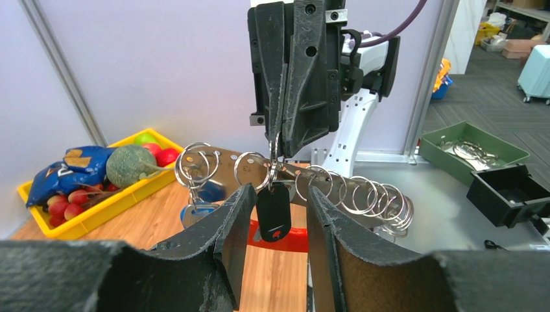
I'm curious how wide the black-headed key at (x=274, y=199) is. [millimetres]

About 19 mm across.

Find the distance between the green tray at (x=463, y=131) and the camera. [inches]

About 34.6 in from the camera.

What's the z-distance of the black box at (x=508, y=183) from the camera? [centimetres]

Roughly 69.4 cm from the viewpoint.

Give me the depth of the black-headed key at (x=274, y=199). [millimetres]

Close to 163 mm.

